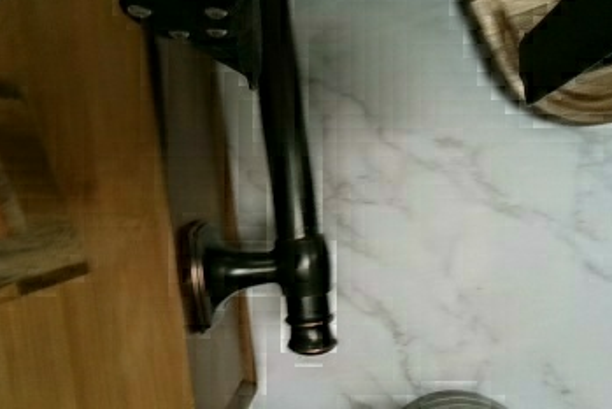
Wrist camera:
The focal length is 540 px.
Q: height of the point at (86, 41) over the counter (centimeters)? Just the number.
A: 12.7
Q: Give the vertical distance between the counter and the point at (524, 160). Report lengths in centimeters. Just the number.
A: 0.0
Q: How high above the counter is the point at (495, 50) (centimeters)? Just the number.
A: 1.7
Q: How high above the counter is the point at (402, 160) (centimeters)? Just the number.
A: 0.0
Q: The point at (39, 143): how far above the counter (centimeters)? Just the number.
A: 13.0
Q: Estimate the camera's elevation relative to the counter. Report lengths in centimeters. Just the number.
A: 33.5
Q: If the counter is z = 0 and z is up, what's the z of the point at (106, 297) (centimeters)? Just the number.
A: 12.7
